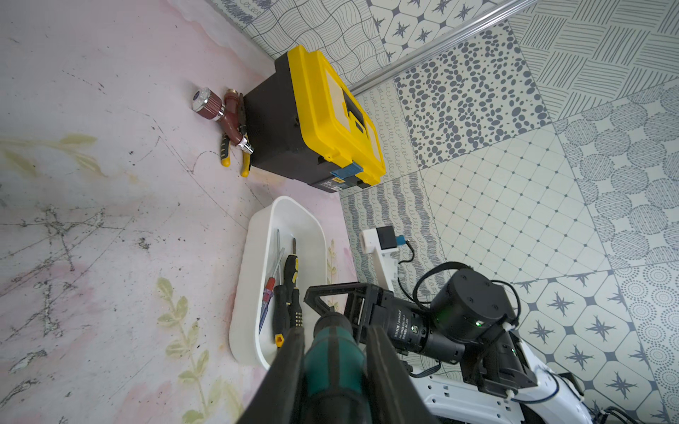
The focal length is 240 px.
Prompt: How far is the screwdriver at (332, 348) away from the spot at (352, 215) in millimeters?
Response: Best guess: 800 millimetres.

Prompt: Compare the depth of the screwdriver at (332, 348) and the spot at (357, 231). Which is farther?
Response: That would be the spot at (357, 231).

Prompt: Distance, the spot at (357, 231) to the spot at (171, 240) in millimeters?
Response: Best guess: 636 millimetres.

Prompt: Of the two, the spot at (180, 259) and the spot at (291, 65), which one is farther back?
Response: It's the spot at (291, 65).

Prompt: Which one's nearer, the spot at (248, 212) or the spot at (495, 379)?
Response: Looks like the spot at (495, 379).

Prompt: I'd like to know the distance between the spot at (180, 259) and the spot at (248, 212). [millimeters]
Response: Approximately 137 millimetres.

